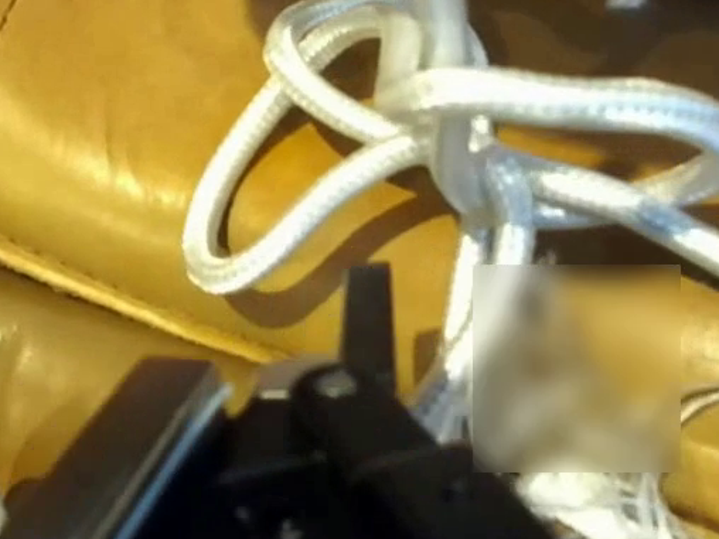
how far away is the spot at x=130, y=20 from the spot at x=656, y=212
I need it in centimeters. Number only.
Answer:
12.7
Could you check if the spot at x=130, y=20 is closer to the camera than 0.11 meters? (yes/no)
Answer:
No.
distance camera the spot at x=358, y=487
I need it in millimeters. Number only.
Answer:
101
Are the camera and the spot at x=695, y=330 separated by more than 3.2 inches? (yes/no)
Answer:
Yes.
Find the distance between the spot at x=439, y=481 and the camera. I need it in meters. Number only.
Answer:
0.096
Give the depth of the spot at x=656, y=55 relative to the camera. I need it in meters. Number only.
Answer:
0.211
